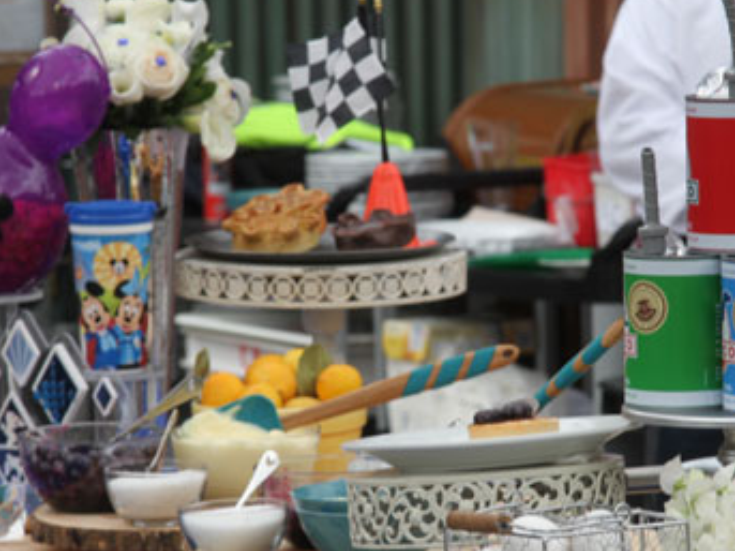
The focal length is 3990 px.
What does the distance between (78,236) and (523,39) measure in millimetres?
7142

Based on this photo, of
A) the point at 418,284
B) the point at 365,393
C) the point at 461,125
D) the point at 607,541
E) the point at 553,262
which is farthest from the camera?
the point at 461,125

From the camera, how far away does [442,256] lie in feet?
19.0

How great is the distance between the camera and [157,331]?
5.42 meters

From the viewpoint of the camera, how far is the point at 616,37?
22.0 ft

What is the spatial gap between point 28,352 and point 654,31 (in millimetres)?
1670

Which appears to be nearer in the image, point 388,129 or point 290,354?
point 290,354

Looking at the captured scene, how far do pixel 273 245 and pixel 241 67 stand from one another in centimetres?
660

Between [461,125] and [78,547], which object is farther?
[461,125]

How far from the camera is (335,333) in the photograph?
5.98 meters

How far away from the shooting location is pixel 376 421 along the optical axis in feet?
31.2

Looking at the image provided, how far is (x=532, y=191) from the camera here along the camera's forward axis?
10.4 m

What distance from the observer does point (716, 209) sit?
409 centimetres

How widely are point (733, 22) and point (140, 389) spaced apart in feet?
4.73

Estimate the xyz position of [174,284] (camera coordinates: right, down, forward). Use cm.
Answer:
(-27, 1, 559)

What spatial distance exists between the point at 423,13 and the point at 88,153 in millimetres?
6847

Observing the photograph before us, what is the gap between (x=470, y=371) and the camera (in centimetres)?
457

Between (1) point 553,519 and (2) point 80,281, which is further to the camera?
(2) point 80,281

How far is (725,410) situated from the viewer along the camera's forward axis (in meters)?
4.03

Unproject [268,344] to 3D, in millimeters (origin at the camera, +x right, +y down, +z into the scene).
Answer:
(-235, 164, 9533)

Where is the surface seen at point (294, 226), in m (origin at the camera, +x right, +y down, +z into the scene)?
(-0.11, -0.07, 5.78)

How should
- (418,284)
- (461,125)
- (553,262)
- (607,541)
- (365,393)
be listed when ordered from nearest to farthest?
1. (607,541)
2. (365,393)
3. (418,284)
4. (553,262)
5. (461,125)

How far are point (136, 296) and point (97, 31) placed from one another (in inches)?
19.6
